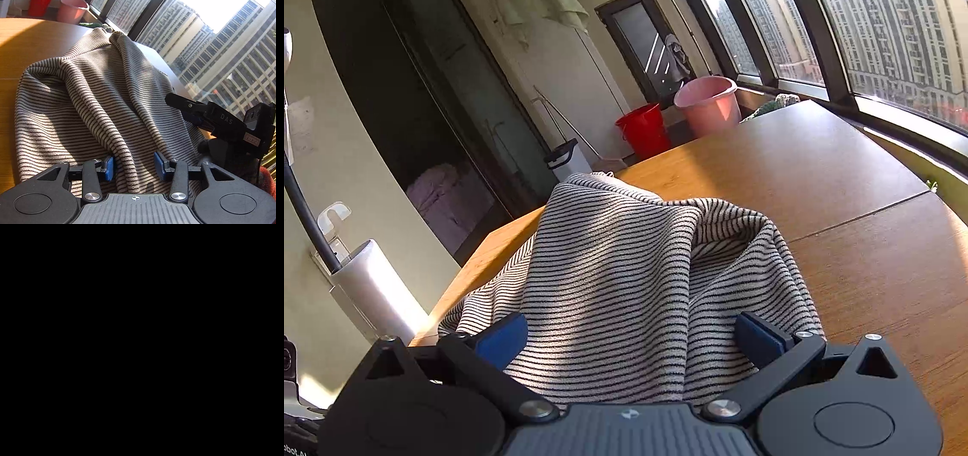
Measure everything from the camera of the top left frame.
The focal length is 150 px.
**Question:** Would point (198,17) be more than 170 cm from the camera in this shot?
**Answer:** no

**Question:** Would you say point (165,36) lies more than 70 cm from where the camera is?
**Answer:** yes

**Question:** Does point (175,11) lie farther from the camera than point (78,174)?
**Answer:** yes

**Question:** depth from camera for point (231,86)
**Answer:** Somewhere near 84.6 cm.

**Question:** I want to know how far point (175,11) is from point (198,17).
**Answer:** Just about 21.3 cm.

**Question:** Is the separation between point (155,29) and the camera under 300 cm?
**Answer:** yes

